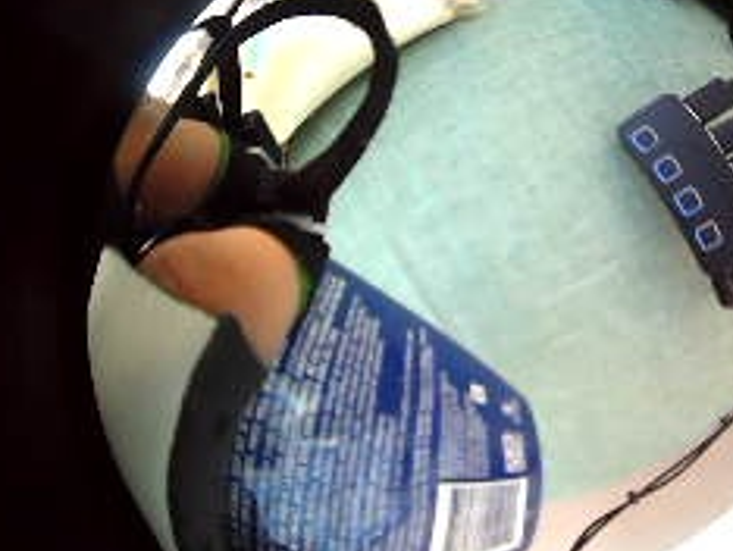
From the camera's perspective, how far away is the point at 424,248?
0.489ft

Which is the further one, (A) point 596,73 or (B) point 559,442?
(B) point 559,442

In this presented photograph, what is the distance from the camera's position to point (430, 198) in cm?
14.3

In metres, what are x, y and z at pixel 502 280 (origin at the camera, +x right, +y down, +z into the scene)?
(0.074, 0.002, 0.127)

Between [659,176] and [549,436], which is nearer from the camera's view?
[659,176]

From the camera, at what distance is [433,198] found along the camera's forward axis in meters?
0.142

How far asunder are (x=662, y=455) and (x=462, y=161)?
0.275 m

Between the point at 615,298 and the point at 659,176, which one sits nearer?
the point at 659,176

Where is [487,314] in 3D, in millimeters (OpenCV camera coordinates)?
(68, 23, 135)

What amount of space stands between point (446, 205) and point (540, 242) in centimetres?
5.7

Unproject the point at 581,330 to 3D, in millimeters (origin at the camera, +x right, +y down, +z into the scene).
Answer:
(116, 32, 104)

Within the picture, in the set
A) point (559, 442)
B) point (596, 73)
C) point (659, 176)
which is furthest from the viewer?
point (559, 442)

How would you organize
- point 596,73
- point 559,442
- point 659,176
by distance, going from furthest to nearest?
point 559,442 → point 596,73 → point 659,176

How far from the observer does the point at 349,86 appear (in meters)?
0.168

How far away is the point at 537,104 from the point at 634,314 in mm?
139

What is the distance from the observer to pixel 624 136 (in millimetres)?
65

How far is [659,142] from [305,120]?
0.238 m

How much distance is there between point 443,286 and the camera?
14.6 centimetres

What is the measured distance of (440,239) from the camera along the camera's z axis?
0.470ft

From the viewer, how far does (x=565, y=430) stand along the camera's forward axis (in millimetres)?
113

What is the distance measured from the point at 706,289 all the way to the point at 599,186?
3.97 inches

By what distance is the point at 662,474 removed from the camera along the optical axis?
6.0 centimetres

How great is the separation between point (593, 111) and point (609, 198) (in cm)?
5.5
